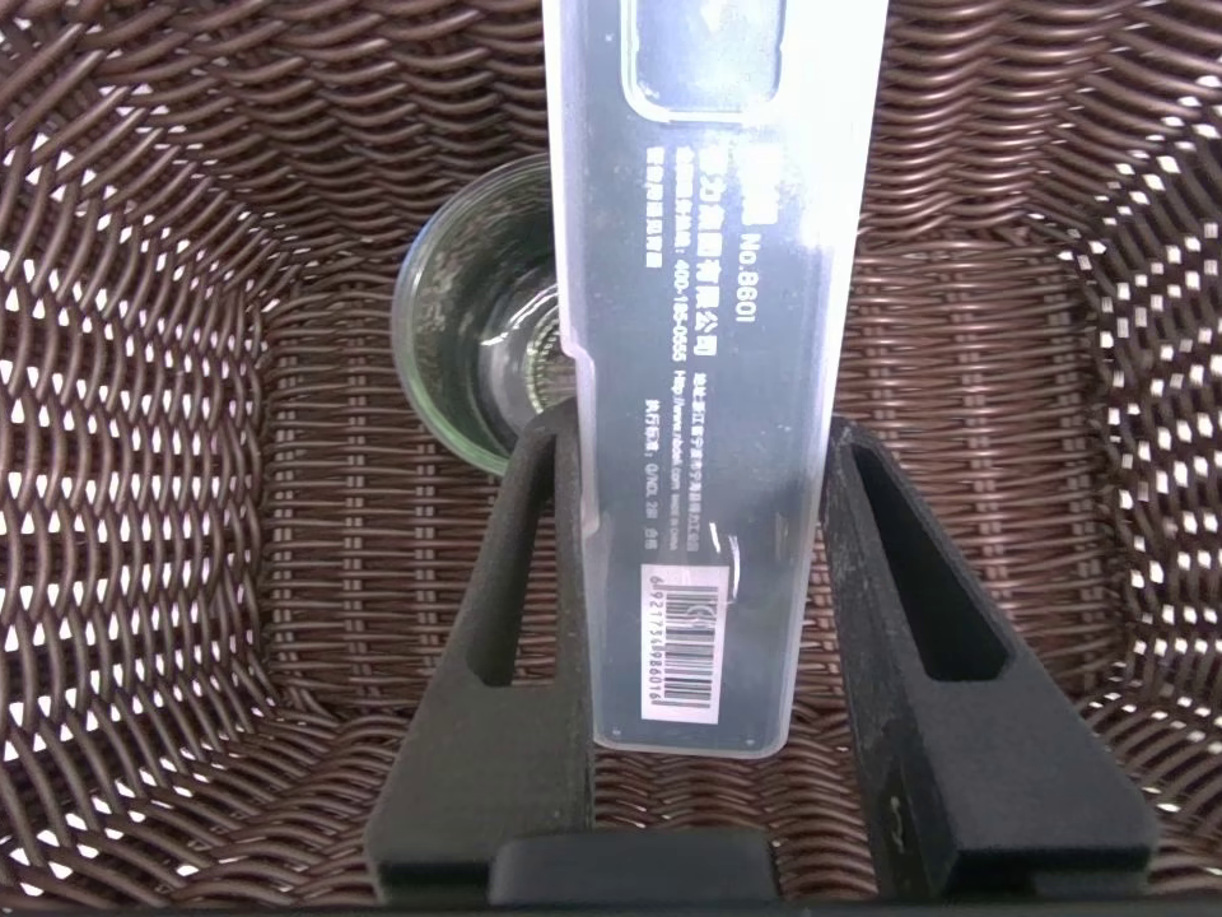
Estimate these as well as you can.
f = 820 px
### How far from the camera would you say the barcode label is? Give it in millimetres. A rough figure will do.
155 mm

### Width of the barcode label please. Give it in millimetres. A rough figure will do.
16 mm

